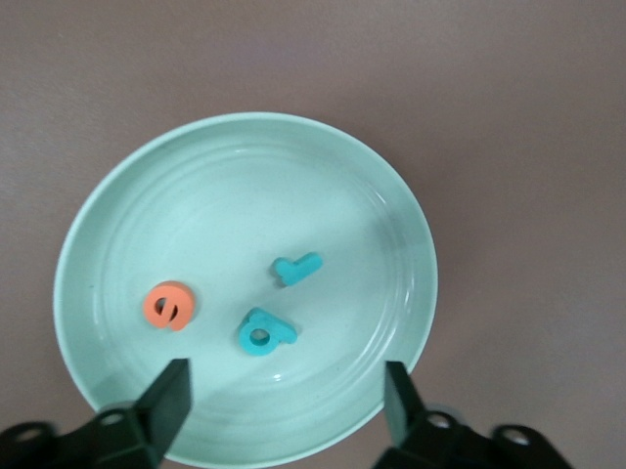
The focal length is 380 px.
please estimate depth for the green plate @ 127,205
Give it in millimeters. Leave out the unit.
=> 185
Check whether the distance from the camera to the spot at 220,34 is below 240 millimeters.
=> Yes.
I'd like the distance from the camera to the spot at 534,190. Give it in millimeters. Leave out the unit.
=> 258
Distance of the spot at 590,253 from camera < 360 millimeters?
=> Yes.
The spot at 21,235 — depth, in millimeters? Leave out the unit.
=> 190
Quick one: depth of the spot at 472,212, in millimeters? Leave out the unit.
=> 250
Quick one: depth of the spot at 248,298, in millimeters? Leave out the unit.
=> 218
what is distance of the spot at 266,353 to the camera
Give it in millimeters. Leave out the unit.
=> 222
